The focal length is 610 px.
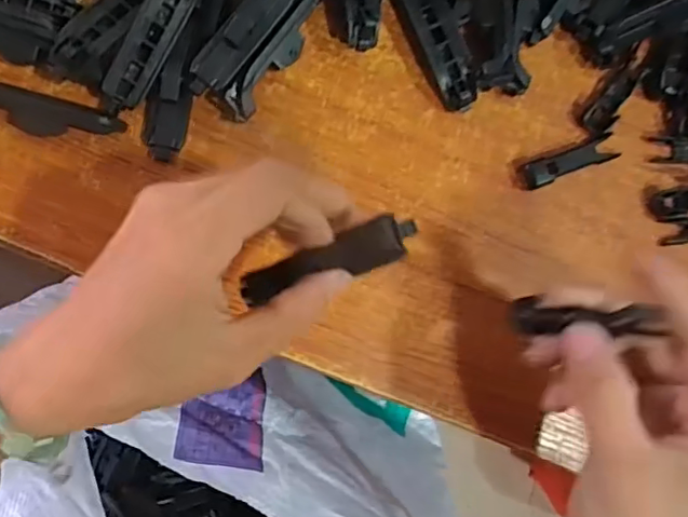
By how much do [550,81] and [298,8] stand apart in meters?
0.137

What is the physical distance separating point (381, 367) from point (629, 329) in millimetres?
111

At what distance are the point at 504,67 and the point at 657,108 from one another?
0.099 m

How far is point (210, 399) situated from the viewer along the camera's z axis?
0.374 metres

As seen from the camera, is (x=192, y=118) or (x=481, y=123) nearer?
(x=192, y=118)

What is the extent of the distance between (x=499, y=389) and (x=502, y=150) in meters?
0.122

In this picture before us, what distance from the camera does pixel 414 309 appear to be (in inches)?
11.80

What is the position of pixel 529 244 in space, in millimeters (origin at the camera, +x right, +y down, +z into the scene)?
(93, -7, 313)

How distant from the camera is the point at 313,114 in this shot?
0.975ft

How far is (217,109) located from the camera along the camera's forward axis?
0.947 ft

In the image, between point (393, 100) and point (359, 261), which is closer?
point (359, 261)

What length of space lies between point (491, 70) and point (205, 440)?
25.0 centimetres

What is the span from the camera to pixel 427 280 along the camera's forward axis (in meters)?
0.302

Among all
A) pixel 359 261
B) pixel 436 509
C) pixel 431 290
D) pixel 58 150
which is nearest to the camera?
pixel 359 261

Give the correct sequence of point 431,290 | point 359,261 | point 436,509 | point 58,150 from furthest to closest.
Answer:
1. point 436,509
2. point 431,290
3. point 58,150
4. point 359,261

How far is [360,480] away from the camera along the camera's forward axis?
372mm

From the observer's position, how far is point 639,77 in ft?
1.084

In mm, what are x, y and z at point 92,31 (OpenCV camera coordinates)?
(-109, -98, 258)

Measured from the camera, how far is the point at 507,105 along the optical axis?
31.9 cm

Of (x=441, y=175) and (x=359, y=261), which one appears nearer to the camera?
(x=359, y=261)

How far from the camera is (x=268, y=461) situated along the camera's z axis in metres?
0.356

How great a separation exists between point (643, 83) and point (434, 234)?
0.139 meters

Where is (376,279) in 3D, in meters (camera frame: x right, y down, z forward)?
(0.016, 0.010, 0.299)
